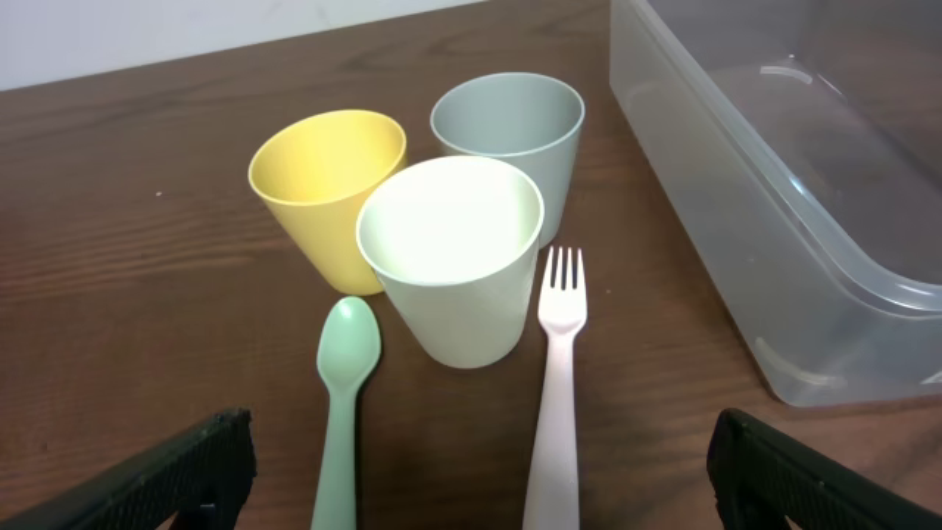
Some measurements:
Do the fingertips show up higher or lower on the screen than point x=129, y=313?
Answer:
In the picture, the fingertips appear lower than point x=129, y=313.
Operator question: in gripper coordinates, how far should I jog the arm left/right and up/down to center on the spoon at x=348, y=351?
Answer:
Move the gripper 2.6 inches to the left and 3.0 inches down.
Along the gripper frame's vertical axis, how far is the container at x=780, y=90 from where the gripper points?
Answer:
Move 1.3 inches up.
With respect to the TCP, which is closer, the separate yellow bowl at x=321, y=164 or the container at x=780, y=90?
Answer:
The separate yellow bowl — that one's closer.
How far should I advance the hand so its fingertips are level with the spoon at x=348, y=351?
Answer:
5.2 inches from the fingertips.
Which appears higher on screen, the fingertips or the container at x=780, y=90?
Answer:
In the image, the container at x=780, y=90 appears higher than the fingertips.
